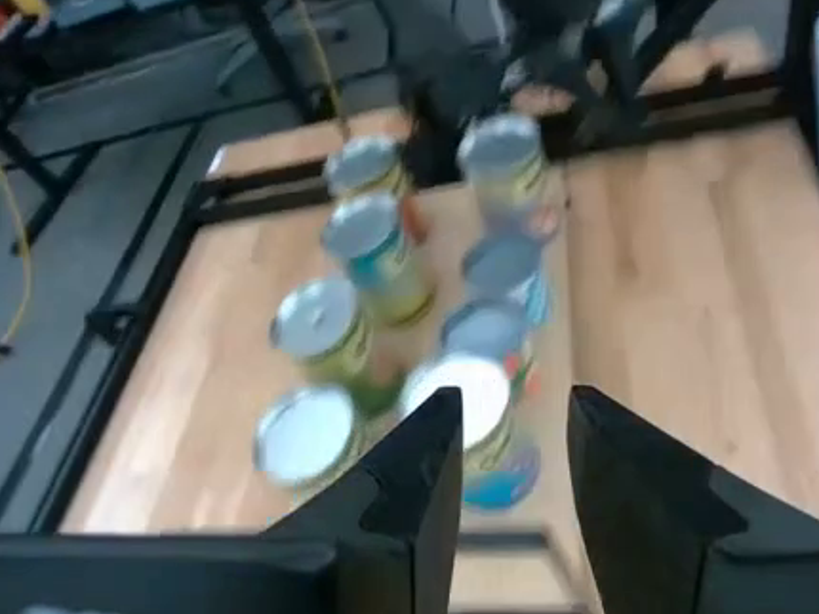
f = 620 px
* **the silver-topped metal can at (501, 159) camera range:** 49.0 centimeters
* **width of the silver-topped metal can at (501, 159):** 6.3 centimeters
* **longest side of the silver-topped metal can at (501, 159):** 10.3 centimeters
